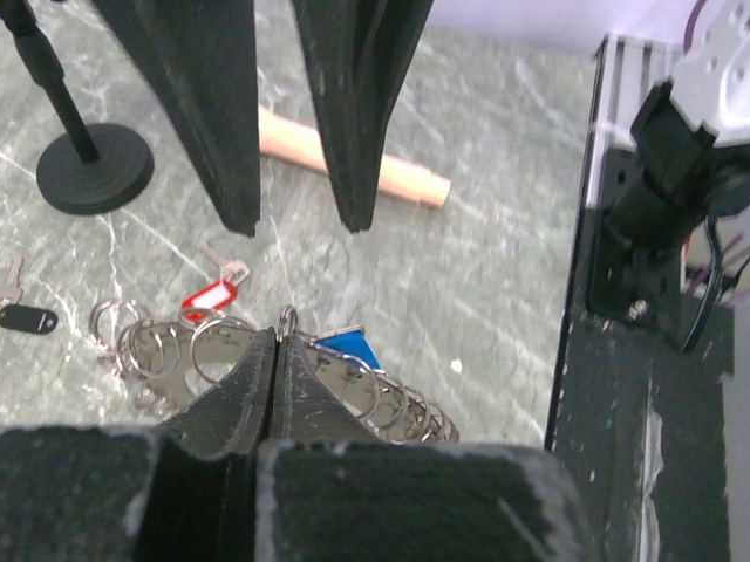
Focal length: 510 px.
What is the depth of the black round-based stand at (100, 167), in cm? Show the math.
True size ~ 10.7 cm
Endpoints: (40, 191), (148, 148)
Size in pixels = sqrt((148 - 40)**2 + (191 - 148)**2) = 116 px
Distance from the camera = focal length * true size / size in pixels = 510 * 10.7 / 116 = 47.0 cm
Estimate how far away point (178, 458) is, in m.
0.039
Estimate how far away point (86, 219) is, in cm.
46.9
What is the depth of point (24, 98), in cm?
55.2
